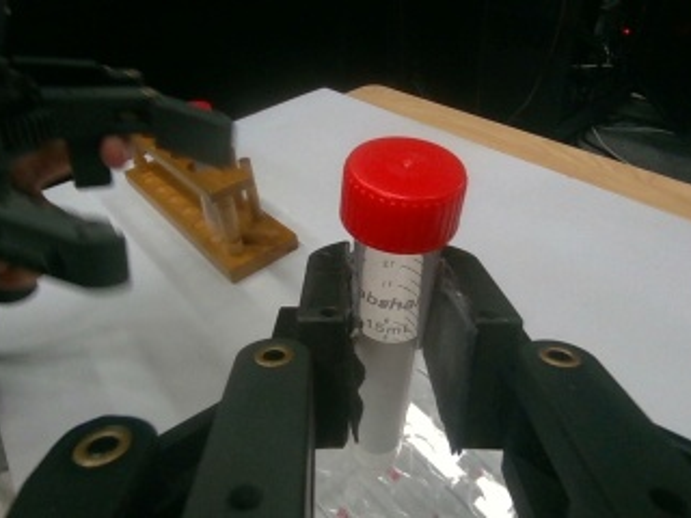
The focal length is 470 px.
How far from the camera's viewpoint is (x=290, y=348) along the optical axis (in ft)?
0.22

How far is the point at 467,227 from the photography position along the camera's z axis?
412 mm

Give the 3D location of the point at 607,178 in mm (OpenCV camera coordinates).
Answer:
(274, -85, 488)

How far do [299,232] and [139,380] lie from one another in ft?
0.60

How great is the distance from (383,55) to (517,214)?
53.30 inches

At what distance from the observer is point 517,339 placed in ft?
0.24

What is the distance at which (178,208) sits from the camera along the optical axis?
0.45 metres

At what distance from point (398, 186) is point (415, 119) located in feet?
1.95

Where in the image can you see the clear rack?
(394, 482)

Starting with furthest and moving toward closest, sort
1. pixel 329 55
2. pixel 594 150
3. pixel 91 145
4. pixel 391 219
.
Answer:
pixel 594 150 → pixel 329 55 → pixel 91 145 → pixel 391 219

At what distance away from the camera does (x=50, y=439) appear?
281mm

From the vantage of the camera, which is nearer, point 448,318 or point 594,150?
point 448,318

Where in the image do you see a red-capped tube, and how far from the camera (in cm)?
[394, 314], 8.2 cm

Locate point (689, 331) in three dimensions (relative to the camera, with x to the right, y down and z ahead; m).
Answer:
(0.225, 0.047, 0.306)

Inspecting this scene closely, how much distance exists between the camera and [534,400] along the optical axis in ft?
0.21

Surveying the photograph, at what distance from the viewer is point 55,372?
1.057 ft

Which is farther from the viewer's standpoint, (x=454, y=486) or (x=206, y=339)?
(x=206, y=339)

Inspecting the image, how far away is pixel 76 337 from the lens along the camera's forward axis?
346 millimetres

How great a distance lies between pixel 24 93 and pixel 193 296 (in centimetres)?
20.7
